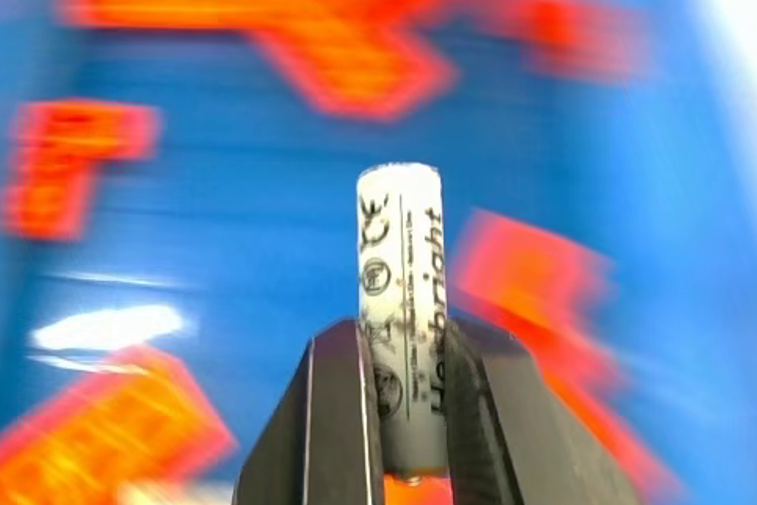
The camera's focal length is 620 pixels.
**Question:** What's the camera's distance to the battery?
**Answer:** The battery sits about 0.094 m away.

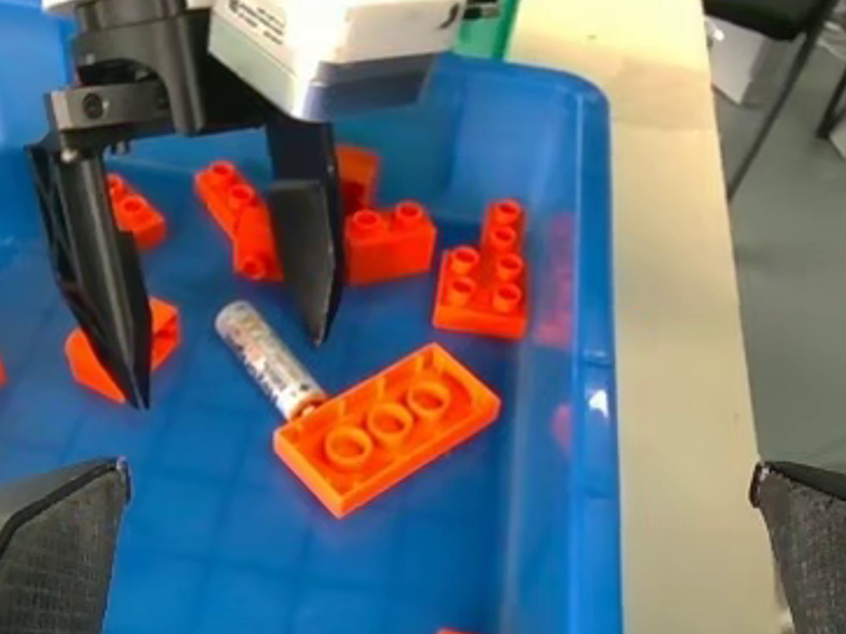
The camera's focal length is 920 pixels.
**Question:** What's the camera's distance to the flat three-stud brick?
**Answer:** The flat three-stud brick sits about 0.255 m away.

